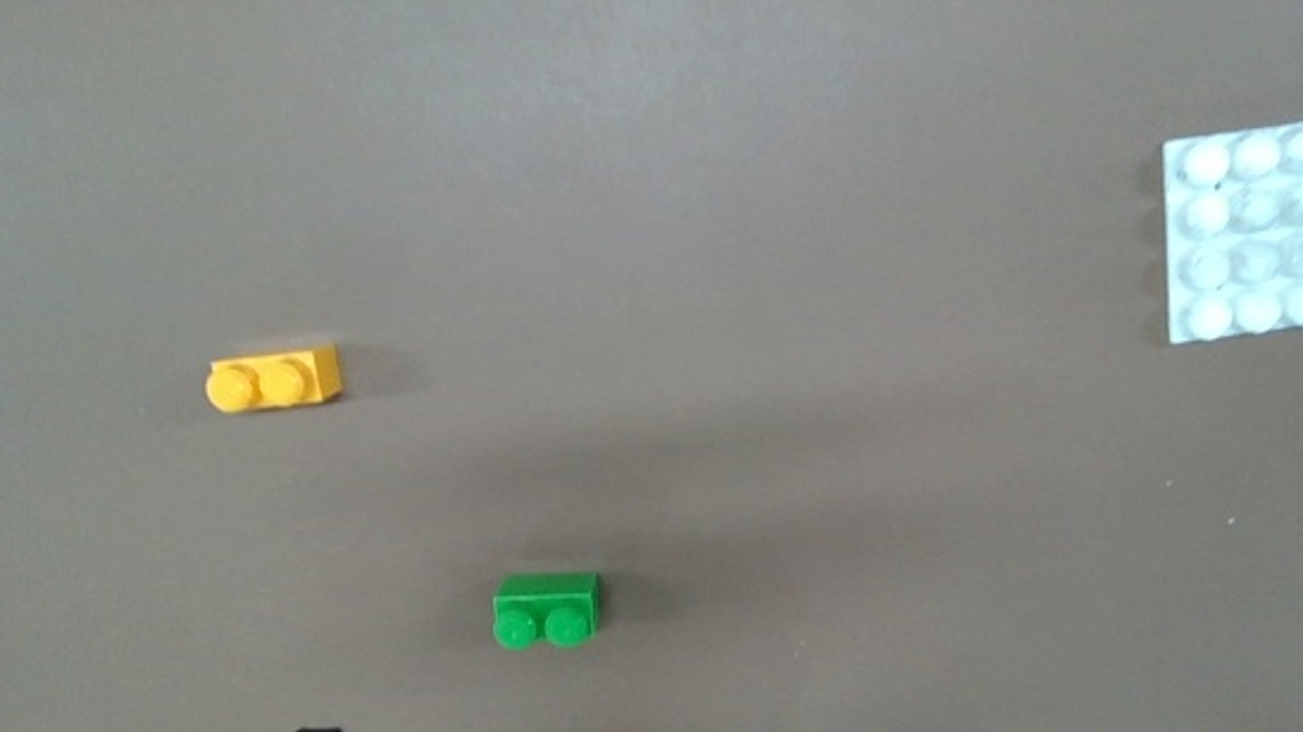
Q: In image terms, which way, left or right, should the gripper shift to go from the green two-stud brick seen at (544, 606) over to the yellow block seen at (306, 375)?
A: left
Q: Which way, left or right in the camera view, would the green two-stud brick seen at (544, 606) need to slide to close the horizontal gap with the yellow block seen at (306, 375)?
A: left
